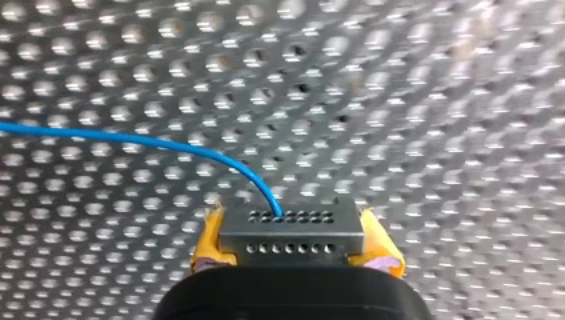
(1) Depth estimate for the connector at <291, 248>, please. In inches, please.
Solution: 4.9 inches
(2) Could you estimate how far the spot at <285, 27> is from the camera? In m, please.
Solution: 0.195 metres
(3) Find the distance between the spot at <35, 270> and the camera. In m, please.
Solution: 0.293 metres
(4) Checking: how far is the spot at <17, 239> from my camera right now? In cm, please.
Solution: 28.0 centimetres
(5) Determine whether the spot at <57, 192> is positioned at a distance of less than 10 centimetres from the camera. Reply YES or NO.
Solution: NO
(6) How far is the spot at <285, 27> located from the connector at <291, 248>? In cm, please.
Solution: 11.7 centimetres
